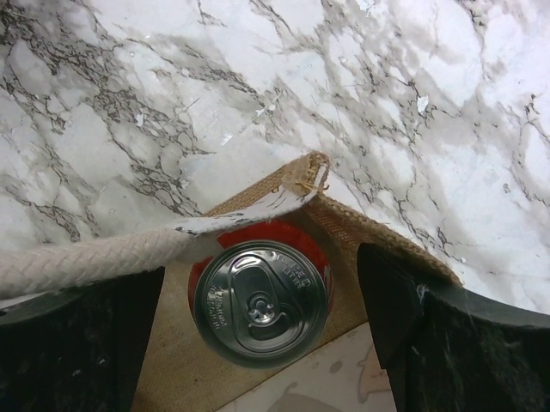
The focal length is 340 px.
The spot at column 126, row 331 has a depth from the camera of 109 mm.
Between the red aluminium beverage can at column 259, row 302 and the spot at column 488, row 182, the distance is 211 mm.
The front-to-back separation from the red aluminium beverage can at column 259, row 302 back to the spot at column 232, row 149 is 111 mm.
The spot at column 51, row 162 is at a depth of 242 mm.
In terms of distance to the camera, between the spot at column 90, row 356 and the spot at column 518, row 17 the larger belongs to the spot at column 518, row 17.
